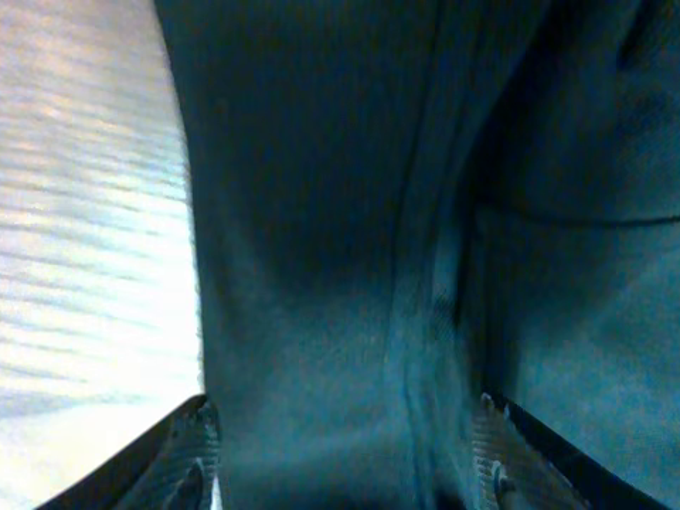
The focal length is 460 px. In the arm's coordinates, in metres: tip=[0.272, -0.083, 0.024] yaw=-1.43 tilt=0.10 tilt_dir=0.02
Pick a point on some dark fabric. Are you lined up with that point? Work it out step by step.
Dark fabric: pixel (500, 163)
Going straight down, the gripper lands at: (343, 331)
Offset right in the image ≈ 0.038 m
Offset up in the image ≈ 0.047 m
Image right, in the arm's axes = (cos(yaw), sin(yaw)) = (cos(-1.43), sin(-1.43)) = (0.140, -0.990)
Image up, in the arm's axes = (-sin(yaw), cos(yaw)) = (0.990, 0.140)
Move = offset right · image right + offset up · image up = 0.038 · (0.140, -0.990) + 0.047 · (0.990, 0.140) = (0.052, -0.031) m
Target = tip + move = (0.272, -0.083) + (0.052, -0.031) = (0.324, -0.114) m
Length of the move = √(0.052² + (-0.031)²) = 0.061 m
Lined up (within 0.02 m)? 0.061 ≥ 0.02, so no
